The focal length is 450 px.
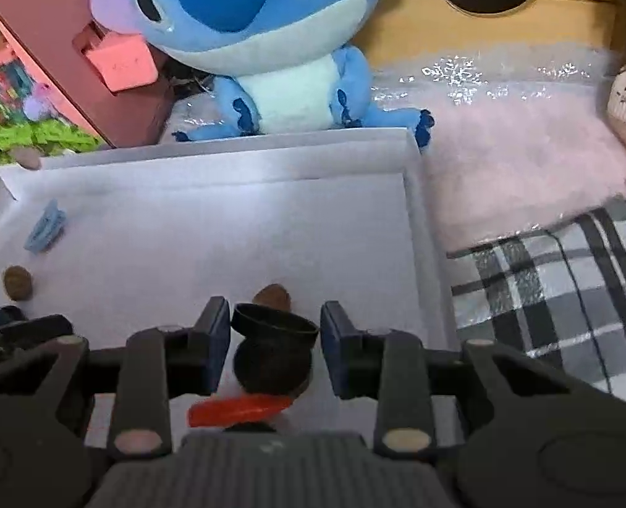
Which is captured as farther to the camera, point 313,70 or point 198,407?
point 313,70

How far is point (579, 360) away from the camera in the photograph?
169 mm

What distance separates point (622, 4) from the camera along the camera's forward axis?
0.812 feet

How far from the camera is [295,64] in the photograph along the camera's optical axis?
0.778 feet

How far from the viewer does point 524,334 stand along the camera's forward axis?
186 millimetres

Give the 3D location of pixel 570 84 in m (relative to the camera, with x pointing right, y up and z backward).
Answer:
(0.205, 0.125, -0.304)

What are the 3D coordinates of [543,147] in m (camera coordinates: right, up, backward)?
(0.154, 0.066, -0.272)

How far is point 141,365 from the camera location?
78mm

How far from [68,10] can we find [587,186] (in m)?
0.357

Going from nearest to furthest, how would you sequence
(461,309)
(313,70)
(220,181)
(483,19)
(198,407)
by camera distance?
1. (198,407)
2. (461,309)
3. (313,70)
4. (220,181)
5. (483,19)

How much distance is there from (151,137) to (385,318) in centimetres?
21.7

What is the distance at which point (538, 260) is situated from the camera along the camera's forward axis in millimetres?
205

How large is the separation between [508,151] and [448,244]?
9.0 cm

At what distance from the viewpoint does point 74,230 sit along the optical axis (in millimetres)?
263

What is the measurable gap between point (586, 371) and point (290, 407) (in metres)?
0.125

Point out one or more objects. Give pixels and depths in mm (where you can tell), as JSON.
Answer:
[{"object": "black ring-shaped cap", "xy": [276, 323]}, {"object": "black lid", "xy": [272, 376], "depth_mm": 175}]

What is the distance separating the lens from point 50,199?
0.284m

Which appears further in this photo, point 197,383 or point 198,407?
point 198,407
